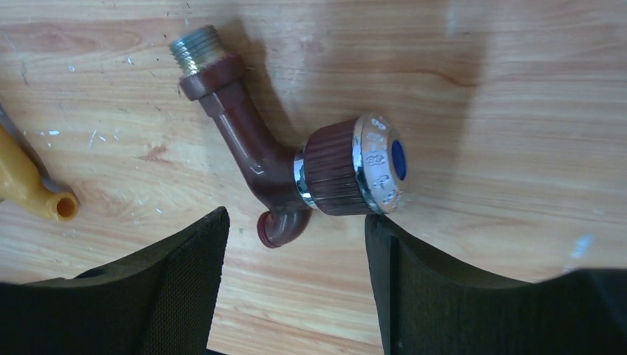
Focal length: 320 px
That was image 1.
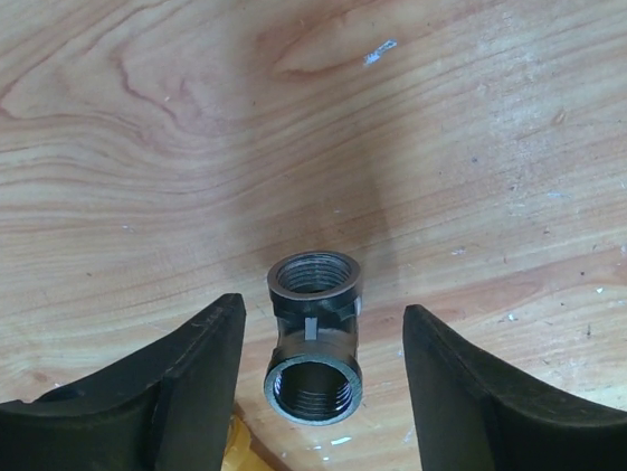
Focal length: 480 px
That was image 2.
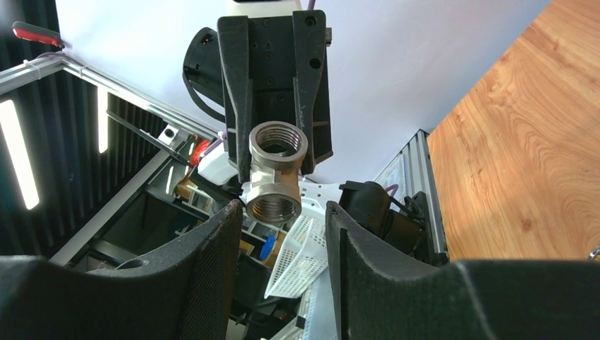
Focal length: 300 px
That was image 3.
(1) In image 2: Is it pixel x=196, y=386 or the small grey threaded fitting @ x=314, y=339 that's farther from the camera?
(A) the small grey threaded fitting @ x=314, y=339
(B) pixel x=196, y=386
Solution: A
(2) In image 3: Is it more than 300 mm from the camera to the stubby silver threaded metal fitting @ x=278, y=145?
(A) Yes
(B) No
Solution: B
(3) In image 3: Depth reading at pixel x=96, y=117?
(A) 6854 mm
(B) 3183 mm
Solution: B
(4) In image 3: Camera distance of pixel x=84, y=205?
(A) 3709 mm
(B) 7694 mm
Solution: A
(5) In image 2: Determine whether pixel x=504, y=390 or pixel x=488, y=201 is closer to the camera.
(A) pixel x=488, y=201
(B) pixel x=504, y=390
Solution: B
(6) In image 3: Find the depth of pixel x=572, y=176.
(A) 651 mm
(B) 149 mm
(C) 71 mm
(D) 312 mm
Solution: D
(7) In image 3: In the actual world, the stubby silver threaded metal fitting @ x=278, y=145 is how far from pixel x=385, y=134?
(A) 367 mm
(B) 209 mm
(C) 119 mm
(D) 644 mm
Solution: D
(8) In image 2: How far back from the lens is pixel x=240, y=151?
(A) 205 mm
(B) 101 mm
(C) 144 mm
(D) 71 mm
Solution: C
